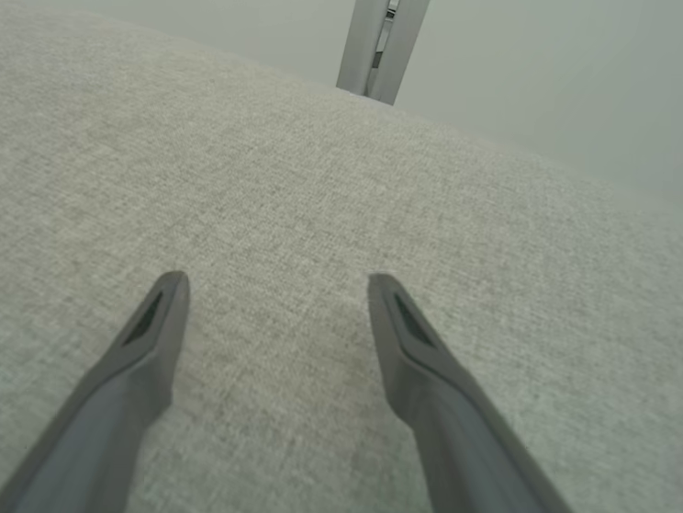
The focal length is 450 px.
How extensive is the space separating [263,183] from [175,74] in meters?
0.099

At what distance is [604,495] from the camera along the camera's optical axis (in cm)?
9.7

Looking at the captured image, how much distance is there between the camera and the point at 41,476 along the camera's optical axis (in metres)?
0.053

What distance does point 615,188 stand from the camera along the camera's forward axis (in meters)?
0.235

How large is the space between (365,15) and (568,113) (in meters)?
0.247

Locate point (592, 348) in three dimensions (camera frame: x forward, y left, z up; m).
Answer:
(0.129, -0.064, -0.024)

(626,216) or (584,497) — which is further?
(626,216)

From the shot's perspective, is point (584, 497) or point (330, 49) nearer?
point (584, 497)

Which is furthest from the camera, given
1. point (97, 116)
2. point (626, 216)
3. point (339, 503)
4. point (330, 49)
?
point (330, 49)

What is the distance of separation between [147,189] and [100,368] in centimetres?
7.1

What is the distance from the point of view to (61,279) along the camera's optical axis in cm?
9.6

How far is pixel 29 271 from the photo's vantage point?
0.312 feet

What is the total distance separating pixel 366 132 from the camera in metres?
0.207

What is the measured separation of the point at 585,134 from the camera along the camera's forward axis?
1.767ft

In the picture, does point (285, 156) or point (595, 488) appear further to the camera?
point (285, 156)

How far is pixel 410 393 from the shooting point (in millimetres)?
84

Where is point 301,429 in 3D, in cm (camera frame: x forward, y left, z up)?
(8.7, 0.8, -3.3)

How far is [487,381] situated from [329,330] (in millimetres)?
37

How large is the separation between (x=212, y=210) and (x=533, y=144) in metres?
0.510

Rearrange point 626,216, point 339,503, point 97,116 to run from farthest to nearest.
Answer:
point 626,216 → point 97,116 → point 339,503

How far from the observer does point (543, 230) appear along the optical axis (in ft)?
0.568

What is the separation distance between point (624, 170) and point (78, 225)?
0.585m

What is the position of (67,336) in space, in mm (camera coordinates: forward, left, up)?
(86, 57, -17)
